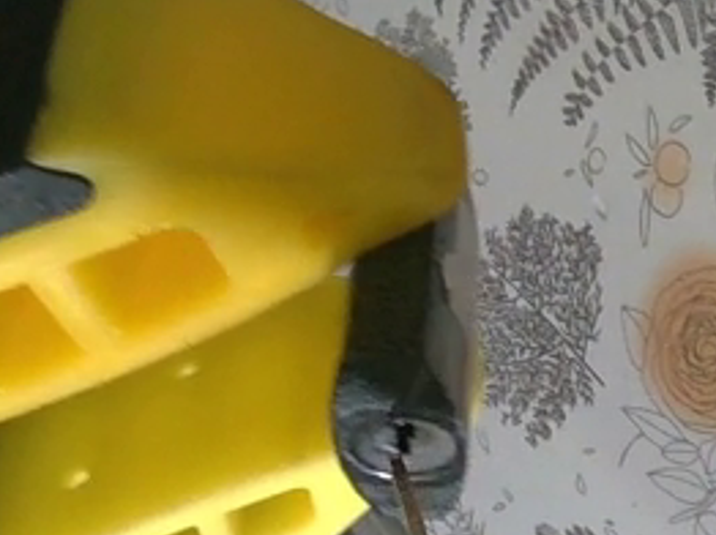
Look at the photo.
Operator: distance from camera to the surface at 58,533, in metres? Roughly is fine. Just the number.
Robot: 0.12
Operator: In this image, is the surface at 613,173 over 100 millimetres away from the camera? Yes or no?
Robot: yes
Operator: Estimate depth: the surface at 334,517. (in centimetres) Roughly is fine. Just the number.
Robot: 13
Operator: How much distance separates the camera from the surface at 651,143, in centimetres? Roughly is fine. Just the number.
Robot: 25
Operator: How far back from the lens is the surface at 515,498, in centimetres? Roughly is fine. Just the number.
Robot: 29
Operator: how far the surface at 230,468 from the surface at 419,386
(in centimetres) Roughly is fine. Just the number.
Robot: 3
